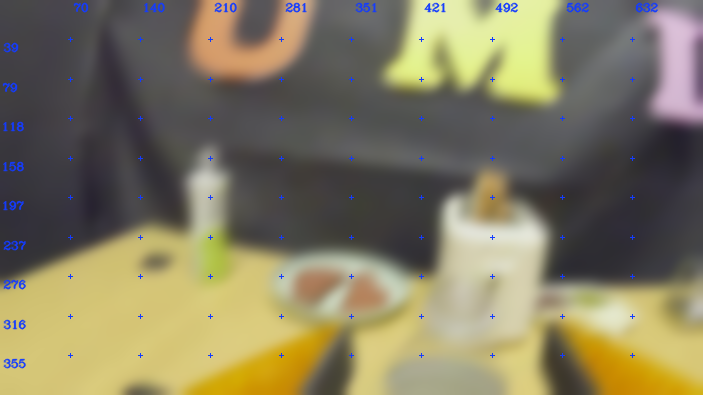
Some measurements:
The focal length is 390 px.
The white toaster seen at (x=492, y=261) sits 15.3 inches from the camera.
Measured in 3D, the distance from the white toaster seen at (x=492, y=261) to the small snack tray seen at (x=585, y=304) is 9.3 inches.
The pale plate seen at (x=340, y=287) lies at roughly 22.1 inches from the camera.
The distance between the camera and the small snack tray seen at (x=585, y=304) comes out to 18.9 inches.
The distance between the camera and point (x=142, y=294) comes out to 18.7 inches.
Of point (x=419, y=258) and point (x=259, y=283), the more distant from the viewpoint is point (x=419, y=258).
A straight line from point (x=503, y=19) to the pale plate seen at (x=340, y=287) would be 25.1 inches long.
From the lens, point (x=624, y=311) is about 17.3 inches away.
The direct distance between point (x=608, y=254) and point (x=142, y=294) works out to 32.9 inches.
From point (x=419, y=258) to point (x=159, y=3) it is 34.9 inches.
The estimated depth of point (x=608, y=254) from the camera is 25.9 inches.
